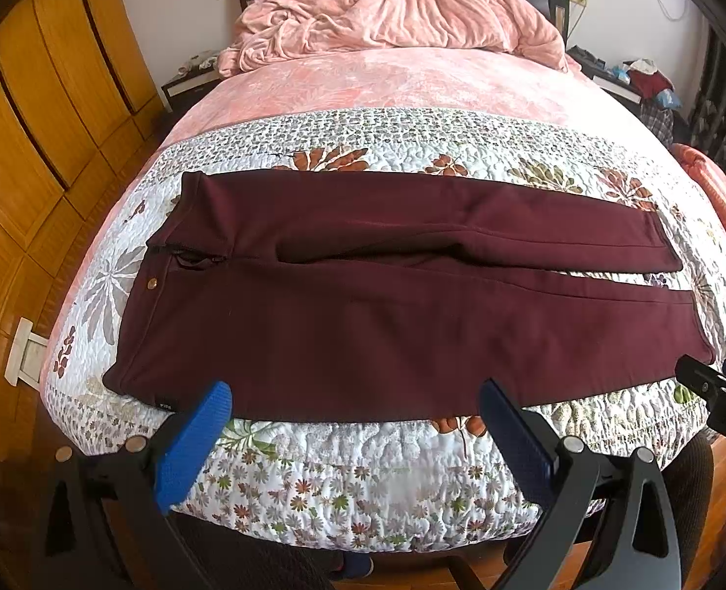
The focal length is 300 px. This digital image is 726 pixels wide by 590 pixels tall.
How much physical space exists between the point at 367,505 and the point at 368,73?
96.7 cm

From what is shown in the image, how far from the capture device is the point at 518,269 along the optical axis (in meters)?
0.328

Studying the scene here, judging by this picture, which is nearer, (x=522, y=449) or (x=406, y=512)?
(x=522, y=449)

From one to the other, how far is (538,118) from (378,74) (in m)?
0.458

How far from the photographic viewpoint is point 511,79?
69.1cm

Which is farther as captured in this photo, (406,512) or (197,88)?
(197,88)

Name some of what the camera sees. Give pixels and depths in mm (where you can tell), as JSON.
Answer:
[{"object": "floral quilt", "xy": [378, 467], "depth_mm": 234}, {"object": "rumpled pink blanket", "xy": [393, 21]}]

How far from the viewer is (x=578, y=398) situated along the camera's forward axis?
24.2cm

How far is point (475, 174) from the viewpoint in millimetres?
422

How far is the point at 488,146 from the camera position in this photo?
0.463 meters

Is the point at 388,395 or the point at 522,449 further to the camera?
the point at 388,395

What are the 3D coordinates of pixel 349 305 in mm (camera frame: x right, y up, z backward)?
(-15, -11, -319)

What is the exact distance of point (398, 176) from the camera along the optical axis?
0.423 m

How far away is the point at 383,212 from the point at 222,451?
339 millimetres

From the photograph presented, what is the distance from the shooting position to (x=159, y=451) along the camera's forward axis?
62 millimetres

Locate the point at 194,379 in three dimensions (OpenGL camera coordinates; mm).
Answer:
(-185, -92, -286)

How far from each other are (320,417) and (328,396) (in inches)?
0.87

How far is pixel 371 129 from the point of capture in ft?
1.654
